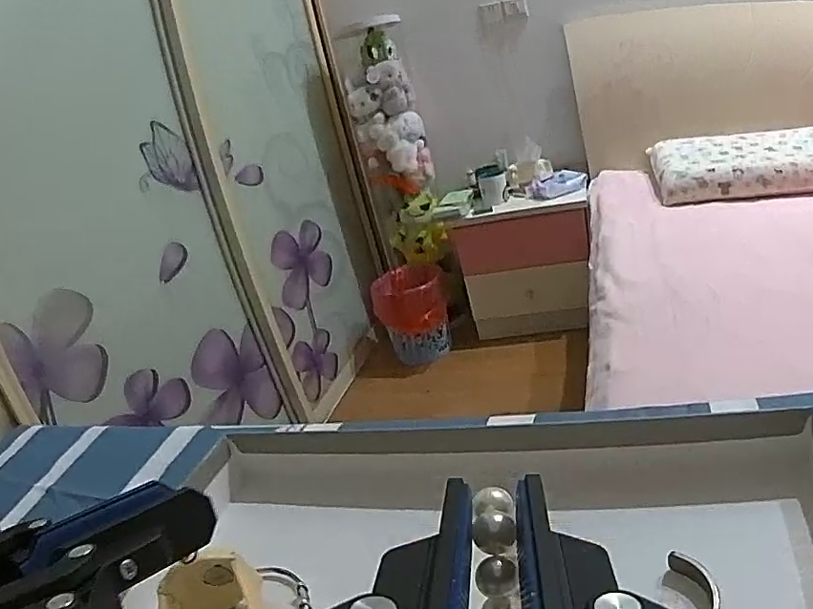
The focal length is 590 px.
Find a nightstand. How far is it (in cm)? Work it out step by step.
Position in the image: (524, 255)
Opposite edges: (516, 196), (534, 333)
Span in pixels = √((534 − 516)² + (333 − 196)²) = 138 px
True span ≈ 46.7 cm
Distance from the camera = focal length × true span / span in pixels = 590 × 46.7 / 138 = 199.7 cm
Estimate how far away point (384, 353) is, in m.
2.16
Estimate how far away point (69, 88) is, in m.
0.92
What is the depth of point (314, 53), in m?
1.92
